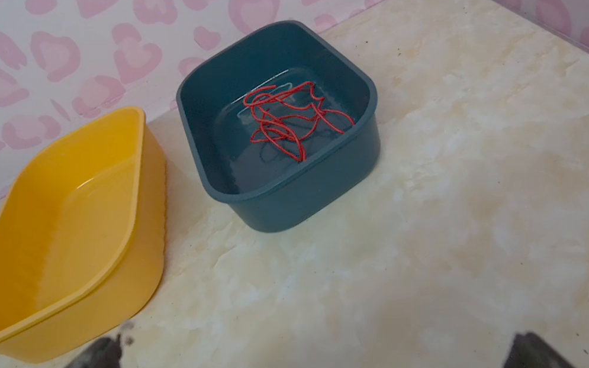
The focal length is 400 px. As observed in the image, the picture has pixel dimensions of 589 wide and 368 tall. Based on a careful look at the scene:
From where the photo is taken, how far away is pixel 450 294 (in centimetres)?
27.0

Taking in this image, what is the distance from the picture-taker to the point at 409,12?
492 millimetres

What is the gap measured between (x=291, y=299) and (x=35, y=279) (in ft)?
0.921

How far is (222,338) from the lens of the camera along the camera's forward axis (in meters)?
0.318

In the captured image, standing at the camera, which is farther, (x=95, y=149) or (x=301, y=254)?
(x=95, y=149)

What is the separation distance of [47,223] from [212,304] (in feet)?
0.836

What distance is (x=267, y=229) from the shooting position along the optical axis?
34.4 cm

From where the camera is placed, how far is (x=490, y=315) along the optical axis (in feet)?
0.829

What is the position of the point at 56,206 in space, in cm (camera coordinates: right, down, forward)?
(-28.2, 2.2, 49.4)

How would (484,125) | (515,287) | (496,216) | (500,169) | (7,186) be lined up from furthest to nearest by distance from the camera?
(7,186)
(484,125)
(500,169)
(496,216)
(515,287)

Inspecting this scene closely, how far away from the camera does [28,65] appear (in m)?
0.526

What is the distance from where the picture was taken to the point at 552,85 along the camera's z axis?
335mm

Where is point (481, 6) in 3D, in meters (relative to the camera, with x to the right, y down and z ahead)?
(0.223, -0.198, 0.442)

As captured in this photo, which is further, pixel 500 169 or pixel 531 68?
pixel 531 68

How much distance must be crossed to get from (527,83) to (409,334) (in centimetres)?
23.8

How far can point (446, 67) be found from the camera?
401 mm

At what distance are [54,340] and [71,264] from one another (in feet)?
0.352

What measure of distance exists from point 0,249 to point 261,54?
12.93 inches

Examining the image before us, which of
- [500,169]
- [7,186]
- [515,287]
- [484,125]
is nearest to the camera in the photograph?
[515,287]

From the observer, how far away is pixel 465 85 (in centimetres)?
37.5

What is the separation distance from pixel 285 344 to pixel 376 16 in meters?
0.407

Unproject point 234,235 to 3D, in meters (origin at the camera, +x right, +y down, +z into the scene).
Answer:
(-0.054, 0.042, 0.375)

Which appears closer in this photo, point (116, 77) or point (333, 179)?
point (333, 179)
